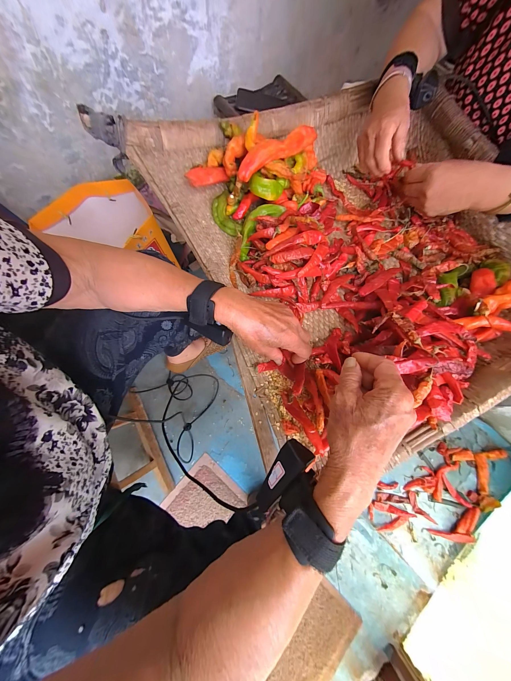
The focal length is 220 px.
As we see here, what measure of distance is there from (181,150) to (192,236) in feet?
0.544

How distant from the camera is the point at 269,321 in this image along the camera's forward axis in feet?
0.909

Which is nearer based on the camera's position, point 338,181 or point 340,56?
point 338,181

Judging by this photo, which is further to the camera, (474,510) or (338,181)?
(474,510)

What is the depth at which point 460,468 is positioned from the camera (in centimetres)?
69.5

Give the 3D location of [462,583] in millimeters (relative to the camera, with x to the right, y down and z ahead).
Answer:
(540, 635, 579)

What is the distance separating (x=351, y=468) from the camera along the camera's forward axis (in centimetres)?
17.2

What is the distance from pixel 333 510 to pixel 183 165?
0.556m

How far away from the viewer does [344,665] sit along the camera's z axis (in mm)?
566

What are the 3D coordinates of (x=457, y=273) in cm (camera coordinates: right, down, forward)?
(36.7, -12.1, 40.3)

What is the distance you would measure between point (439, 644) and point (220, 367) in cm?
86.8

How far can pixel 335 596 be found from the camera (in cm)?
59.5

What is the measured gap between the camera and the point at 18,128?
1.597 feet

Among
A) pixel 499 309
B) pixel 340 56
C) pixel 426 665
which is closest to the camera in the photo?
pixel 499 309

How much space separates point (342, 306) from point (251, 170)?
0.270m

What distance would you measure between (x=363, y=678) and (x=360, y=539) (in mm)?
288

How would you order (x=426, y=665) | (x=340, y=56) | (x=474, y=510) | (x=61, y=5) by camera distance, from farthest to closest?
1. (x=340, y=56)
2. (x=474, y=510)
3. (x=426, y=665)
4. (x=61, y=5)

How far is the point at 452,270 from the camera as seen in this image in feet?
1.331

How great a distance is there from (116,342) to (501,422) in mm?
1037

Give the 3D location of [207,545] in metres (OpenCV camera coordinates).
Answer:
(-0.060, 0.258, 0.279)

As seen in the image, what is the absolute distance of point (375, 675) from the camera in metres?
0.553

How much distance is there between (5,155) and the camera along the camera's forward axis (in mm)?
503

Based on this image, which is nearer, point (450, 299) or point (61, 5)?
point (450, 299)
